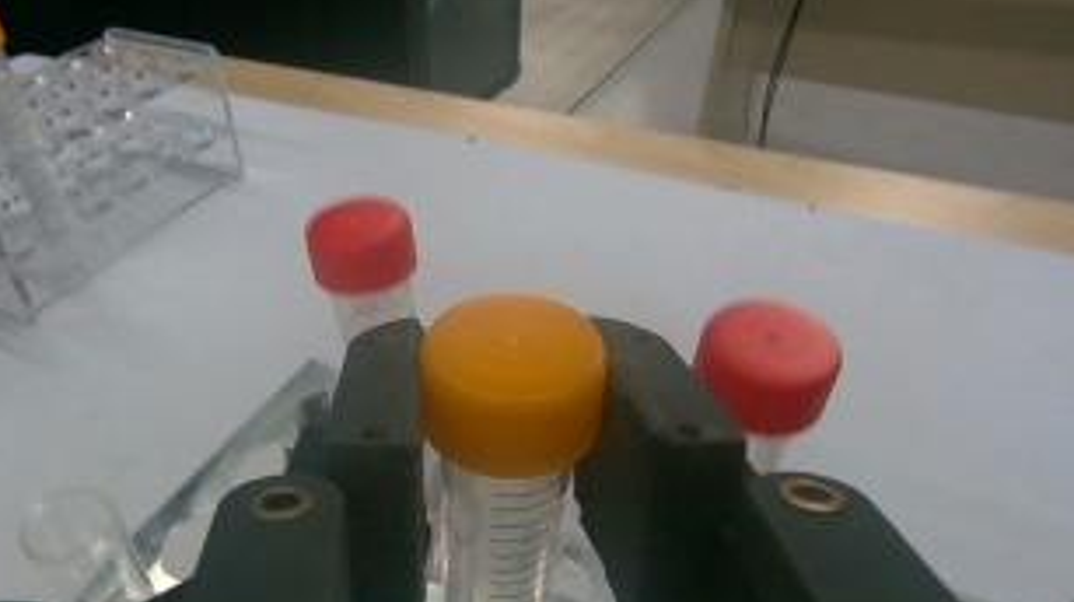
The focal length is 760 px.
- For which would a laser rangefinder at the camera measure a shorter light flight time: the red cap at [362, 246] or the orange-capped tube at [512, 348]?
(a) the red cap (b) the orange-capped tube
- (b)
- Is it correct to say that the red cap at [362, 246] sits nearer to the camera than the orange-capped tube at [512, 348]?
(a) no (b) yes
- (a)
